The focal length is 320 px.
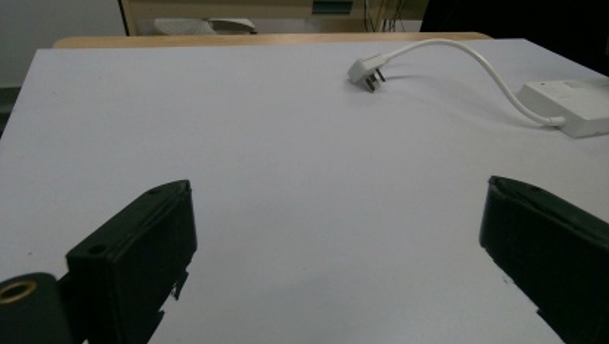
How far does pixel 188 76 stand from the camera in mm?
344

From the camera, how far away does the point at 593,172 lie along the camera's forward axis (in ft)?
1.00

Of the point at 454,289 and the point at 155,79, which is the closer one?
the point at 454,289

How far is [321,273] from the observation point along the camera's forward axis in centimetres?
18.7

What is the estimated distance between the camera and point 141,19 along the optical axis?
1253 mm

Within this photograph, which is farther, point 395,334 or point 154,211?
point 395,334

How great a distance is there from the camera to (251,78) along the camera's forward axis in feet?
1.19

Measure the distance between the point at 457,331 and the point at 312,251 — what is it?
91 millimetres

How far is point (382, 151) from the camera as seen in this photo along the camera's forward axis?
287 mm

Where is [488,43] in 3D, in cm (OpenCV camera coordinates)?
(34.2, -24.0, 58.7)

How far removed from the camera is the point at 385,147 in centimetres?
29.3

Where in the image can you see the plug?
[368,72]

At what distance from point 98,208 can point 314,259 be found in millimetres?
140

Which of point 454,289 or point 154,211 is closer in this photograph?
point 154,211

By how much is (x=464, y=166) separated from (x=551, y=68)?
1.304ft

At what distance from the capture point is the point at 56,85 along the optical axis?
0.987 feet

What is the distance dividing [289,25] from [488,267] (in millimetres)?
1660

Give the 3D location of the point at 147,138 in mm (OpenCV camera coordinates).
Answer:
(-129, -28, 260)
